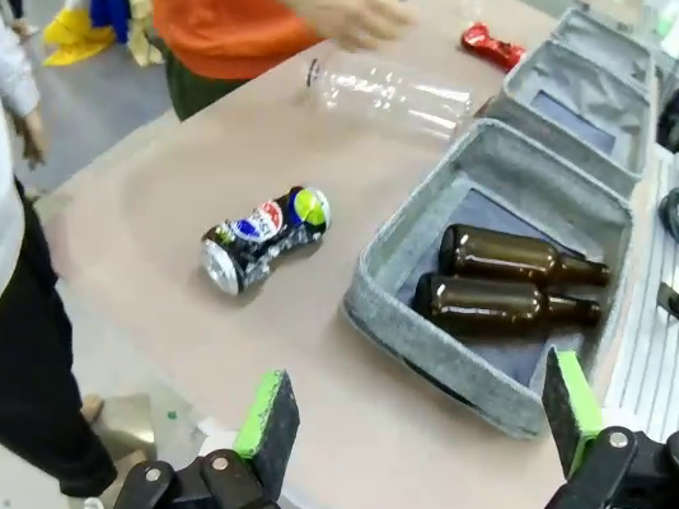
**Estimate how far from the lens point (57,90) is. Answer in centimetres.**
The estimated depth of point (57,90) from the camera is 203.1 centimetres.

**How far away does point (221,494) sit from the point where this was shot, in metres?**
Seen from the camera, point (221,494) lies at a depth of 0.083 metres.

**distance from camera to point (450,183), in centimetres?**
The distance between the lens and point (450,183) is 53.5 centimetres.

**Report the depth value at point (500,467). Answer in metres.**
Point (500,467) has a depth from the camera of 0.357 metres.

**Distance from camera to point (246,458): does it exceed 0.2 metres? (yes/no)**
no

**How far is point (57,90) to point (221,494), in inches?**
Between point (57,90) and point (221,494), the distance is 102.8 inches.

